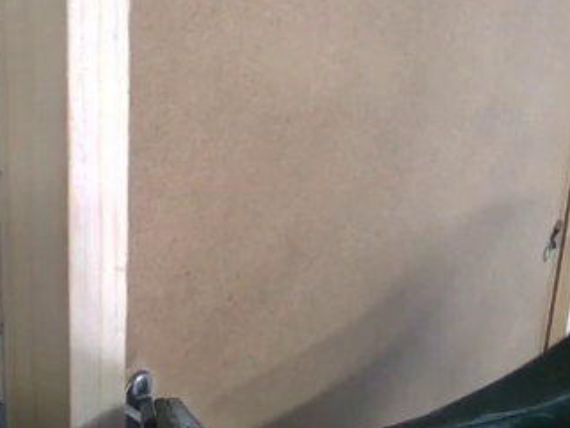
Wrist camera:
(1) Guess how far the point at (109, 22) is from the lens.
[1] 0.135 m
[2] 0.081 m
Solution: [1] 0.135 m
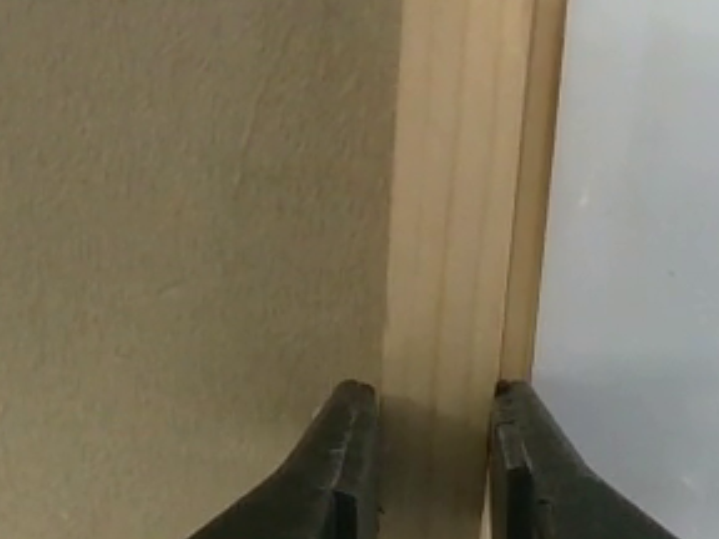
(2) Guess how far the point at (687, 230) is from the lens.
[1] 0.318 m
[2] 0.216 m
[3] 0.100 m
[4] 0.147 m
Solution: [4] 0.147 m
